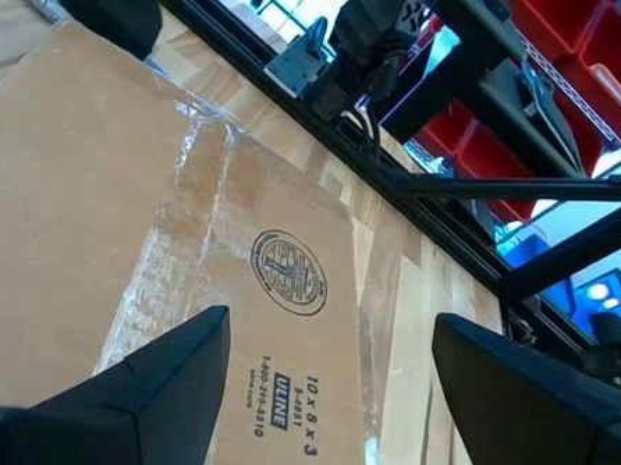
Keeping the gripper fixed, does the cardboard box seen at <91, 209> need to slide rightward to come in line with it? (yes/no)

Yes

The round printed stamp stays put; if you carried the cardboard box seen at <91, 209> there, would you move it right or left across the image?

Right

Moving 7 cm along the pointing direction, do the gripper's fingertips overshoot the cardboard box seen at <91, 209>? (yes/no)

No

